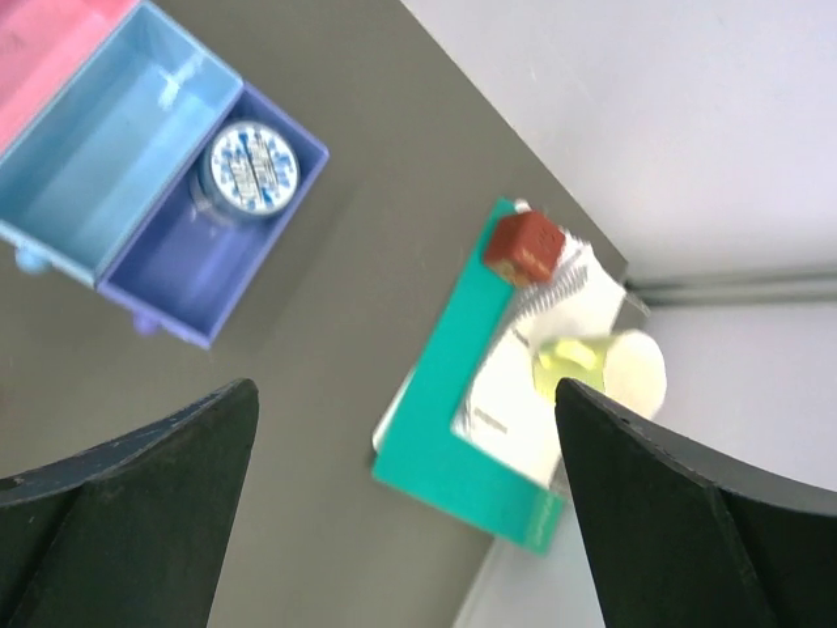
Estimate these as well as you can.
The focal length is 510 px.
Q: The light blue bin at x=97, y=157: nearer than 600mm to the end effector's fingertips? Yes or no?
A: yes
